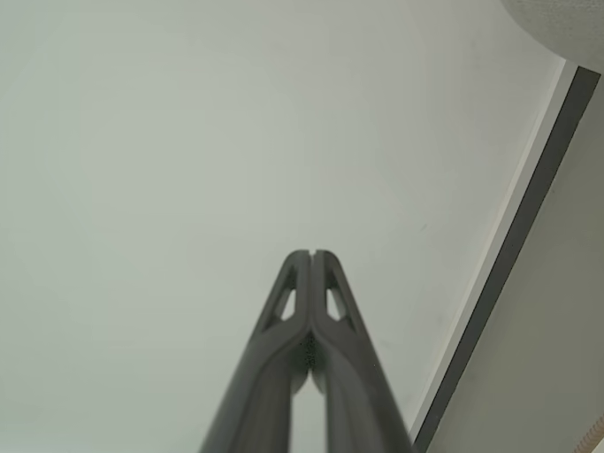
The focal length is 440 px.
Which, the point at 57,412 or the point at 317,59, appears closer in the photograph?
the point at 317,59

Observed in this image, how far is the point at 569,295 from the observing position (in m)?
0.656

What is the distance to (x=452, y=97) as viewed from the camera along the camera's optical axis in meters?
0.644

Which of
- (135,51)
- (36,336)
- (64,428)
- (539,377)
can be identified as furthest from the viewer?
(64,428)

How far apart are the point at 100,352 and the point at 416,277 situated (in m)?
0.638

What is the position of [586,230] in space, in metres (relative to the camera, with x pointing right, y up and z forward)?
(0.435, -0.006, 0.638)

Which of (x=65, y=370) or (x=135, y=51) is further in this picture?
(x=65, y=370)

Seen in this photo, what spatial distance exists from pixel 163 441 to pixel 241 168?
713 mm

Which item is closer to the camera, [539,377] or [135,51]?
[135,51]

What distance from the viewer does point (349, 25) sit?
0.590 meters

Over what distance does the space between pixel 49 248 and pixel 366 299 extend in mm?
568

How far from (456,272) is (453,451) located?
1.440ft

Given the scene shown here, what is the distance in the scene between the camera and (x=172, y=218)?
0.722 m

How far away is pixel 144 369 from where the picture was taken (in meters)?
0.887

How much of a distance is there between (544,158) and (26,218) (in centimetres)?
84.8

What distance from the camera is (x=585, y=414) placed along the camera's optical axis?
0.595 m

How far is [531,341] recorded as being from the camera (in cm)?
73.4

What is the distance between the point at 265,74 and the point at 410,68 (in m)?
0.208

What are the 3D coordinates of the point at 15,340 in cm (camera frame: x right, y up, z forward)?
(-55.4, -21.9, 83.5)

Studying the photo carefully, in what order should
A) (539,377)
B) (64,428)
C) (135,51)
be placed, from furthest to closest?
(64,428) → (539,377) → (135,51)

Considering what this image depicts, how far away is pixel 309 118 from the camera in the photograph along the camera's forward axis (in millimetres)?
650

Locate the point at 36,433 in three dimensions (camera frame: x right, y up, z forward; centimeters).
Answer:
(-60.2, -47.0, 96.9)

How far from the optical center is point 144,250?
2.462ft
